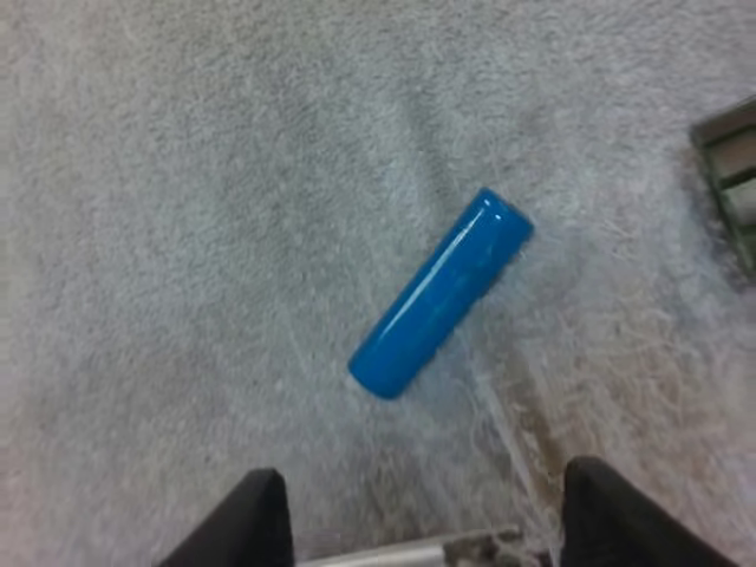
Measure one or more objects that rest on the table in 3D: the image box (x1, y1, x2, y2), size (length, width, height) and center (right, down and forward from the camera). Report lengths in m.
- blue cylinder: [348, 188, 533, 398], [0.063, 0.017, 0.018], [0.018, 0.005, 0.201] m

